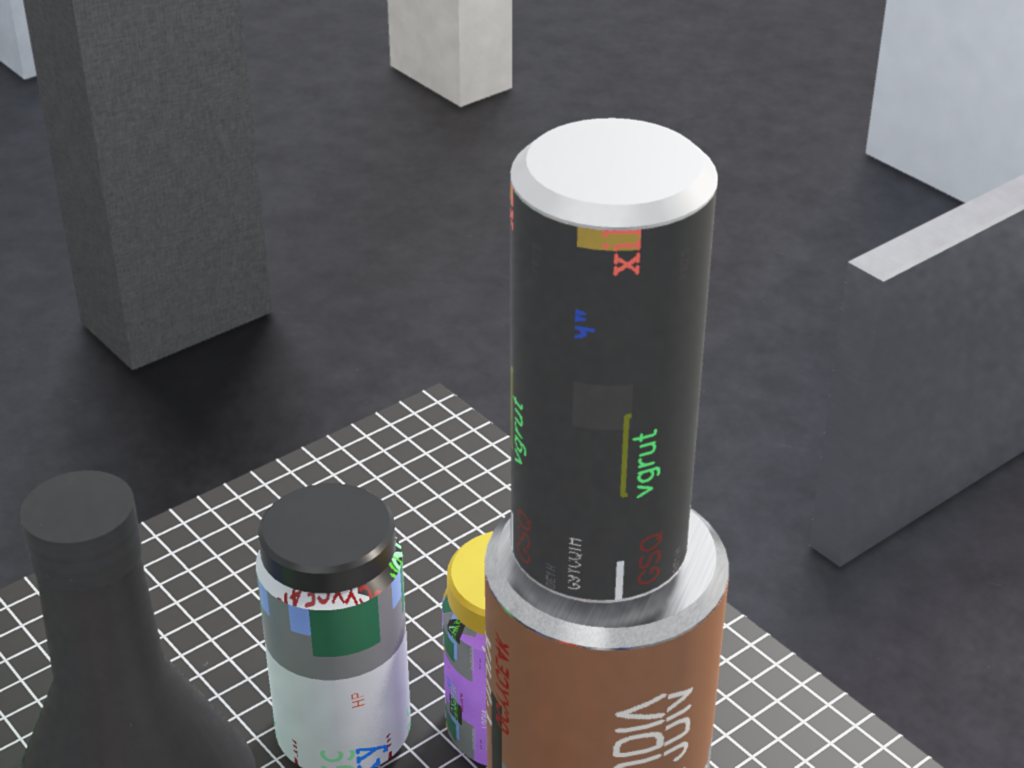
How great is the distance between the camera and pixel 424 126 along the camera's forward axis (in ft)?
10.268

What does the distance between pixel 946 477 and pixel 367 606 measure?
1658mm

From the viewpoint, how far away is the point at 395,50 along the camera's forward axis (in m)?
3.288

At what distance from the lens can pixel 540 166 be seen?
436mm

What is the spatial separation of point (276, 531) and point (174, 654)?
0.154 metres

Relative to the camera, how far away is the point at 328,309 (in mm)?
2649

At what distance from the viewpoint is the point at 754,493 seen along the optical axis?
2.294 m

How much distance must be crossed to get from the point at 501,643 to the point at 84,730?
0.123 meters

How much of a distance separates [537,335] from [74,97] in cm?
196.7

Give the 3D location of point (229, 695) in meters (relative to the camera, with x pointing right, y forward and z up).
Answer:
(-0.134, 0.812, -0.148)

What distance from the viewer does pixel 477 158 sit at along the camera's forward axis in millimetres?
3033

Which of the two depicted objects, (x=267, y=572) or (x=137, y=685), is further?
(x=267, y=572)

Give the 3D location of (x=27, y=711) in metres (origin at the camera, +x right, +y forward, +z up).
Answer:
(-0.227, 0.804, -0.154)

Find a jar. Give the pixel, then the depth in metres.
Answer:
[334, 626], 0.711 metres

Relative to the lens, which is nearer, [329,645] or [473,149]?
[329,645]

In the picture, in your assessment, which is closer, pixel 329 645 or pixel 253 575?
pixel 329 645

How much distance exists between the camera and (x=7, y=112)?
3174 mm

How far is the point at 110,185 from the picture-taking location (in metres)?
2.338
